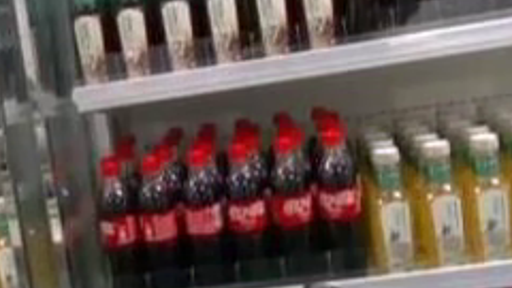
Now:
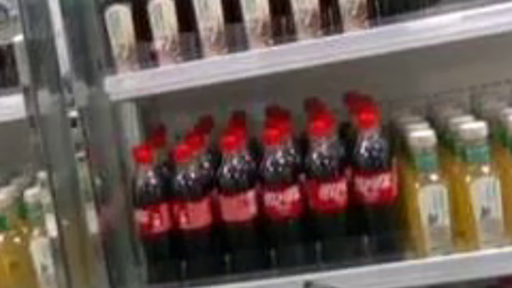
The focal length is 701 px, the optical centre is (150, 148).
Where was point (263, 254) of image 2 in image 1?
[228, 268]
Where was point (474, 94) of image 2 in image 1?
[439, 112]
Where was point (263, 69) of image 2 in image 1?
[231, 83]
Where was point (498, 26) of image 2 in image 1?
[461, 47]
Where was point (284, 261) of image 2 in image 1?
[248, 275]
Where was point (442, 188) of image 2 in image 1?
[405, 206]
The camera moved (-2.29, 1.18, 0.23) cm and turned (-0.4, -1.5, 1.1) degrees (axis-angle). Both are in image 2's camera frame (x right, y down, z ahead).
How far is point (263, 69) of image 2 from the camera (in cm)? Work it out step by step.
Match in image 1: (231, 83)
Lens distortion: small
With the camera's turn undone = (231, 83) rotated by (0.4, 1.5, -1.1) degrees = (248, 76)
Shift in x = 248 - 263 = -15 px
Pixels from centre = 248 - 150 = 98 px
Depth = (focal length * move right - pixels from centre * move ahead) / shift = (701 * (-2.29) - 98 * 0.23) / (-15) = (-1605.29 - 22.54) / (-15) = -1627.83 / (-15) = 108.5 cm
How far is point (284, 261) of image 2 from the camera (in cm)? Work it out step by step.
Match in image 1: (248, 275)
Lens distortion: small
With the camera's turn undone = (248, 275) rotated by (0.4, 1.5, -1.1) degrees = (269, 268)
Shift in x = 269 - 284 = -15 px
Pixels from centre = 269 - 150 = 119 px
Depth = (focal length * move right - pixels from centre * move ahead) / shift = (701 * (-2.29) - 119 * 0.23) / (-15) = (-1605.29 - 27.37) / (-15) = -1632.66 / (-15) = 108.8 cm
